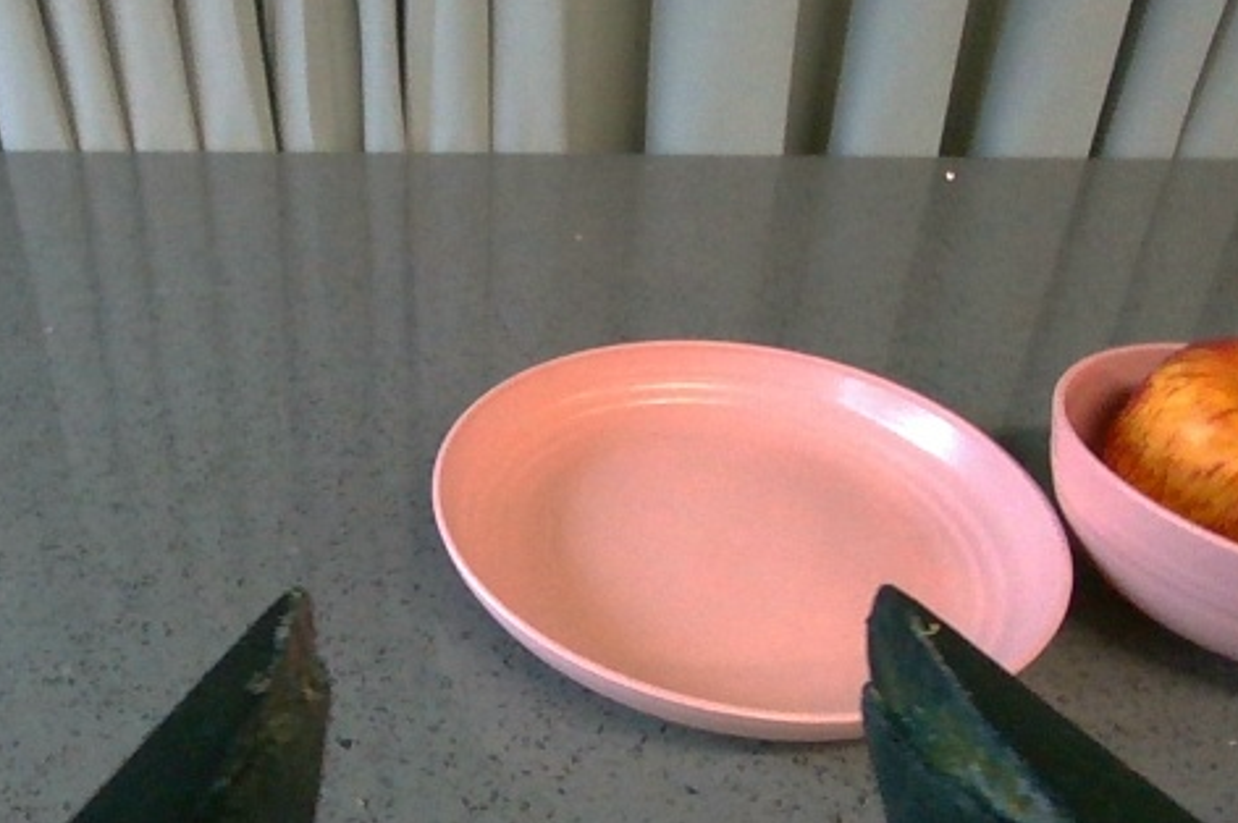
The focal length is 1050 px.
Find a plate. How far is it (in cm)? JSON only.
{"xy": [683, 517], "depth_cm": 35.5}
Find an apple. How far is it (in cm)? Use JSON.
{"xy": [1215, 433], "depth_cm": 30.2}
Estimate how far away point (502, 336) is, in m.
0.484
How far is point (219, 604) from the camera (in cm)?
32.2
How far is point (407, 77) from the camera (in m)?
0.701
